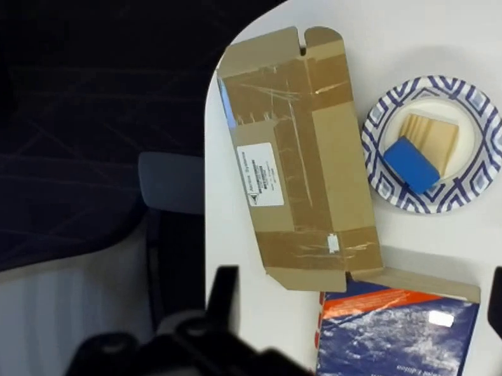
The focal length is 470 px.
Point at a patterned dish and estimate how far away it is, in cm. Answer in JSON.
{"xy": [491, 137], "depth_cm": 49.0}
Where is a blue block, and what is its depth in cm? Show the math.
Location: (412, 165)
Opposite edges: (391, 147), (431, 188)
Size in the image = sqrt((431 - 391)^2 + (188 - 147)^2) = 57 px
True size ≈ 6.5 cm
Depth = focal length * true size / size in the image = 470 * 6.5 / 57 = 53.6 cm
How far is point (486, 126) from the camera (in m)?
0.494
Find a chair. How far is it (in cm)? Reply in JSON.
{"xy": [11, 331], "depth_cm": 64.7}
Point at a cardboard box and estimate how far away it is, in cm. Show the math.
Location: (304, 165)
Opposite edges: (274, 31), (321, 291)
Size in the image = sqrt((321 - 274)^2 + (291 - 31)^2) = 264 px
True size ≈ 30.2 cm
Depth = focal length * true size / size in the image = 470 * 30.2 / 264 = 53.8 cm
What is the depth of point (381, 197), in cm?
57.9
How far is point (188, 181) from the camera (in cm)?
76.8
